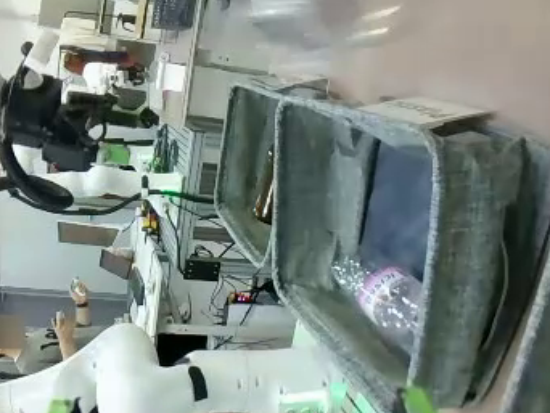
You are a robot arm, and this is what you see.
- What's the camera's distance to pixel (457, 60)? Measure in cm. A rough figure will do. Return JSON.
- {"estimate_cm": 51}
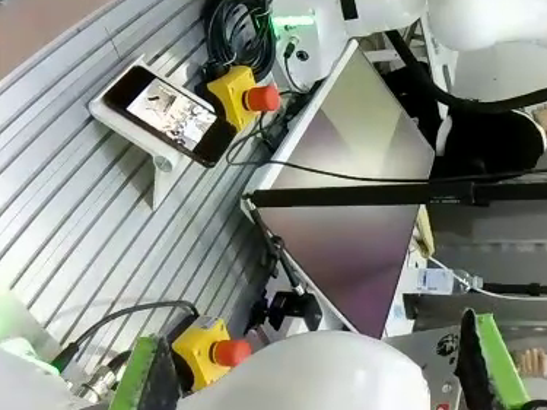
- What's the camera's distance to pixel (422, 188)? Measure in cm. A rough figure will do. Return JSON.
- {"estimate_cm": 60}
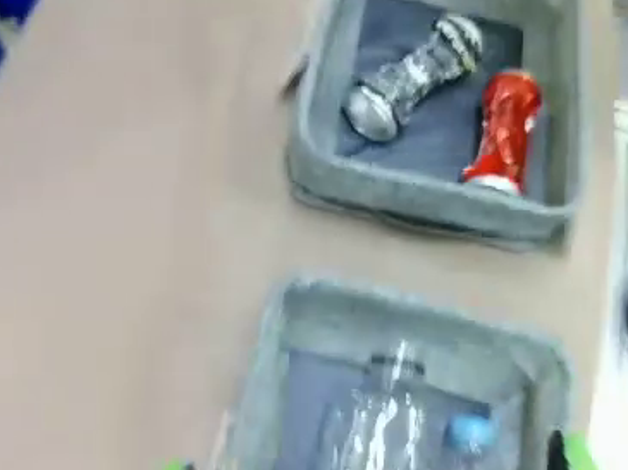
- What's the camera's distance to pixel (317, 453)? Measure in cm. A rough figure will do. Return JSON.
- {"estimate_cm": 44}
